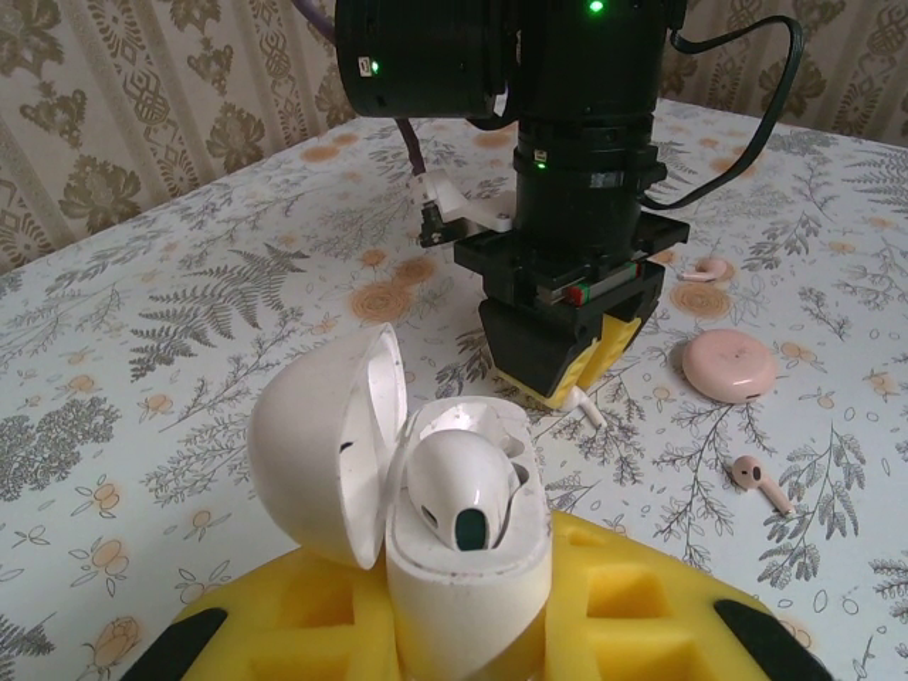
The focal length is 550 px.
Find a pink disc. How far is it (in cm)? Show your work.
Location: (729, 365)
Opposite edges: (681, 366), (776, 366)
Size in pixels = 776 - 681 = 95 px
Actual size ~ 5.0 cm
Distance = focal length * actual size / size in pixels = 550 * 5.0 / 95 = 28.9 cm
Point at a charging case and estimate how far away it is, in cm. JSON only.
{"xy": [471, 603], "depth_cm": 5.8}
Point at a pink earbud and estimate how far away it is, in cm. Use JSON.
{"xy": [761, 483], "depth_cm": 26.4}
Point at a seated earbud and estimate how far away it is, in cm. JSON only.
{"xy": [461, 490], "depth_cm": 6.2}
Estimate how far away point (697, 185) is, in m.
0.494
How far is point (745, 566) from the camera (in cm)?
24.1
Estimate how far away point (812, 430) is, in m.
0.293
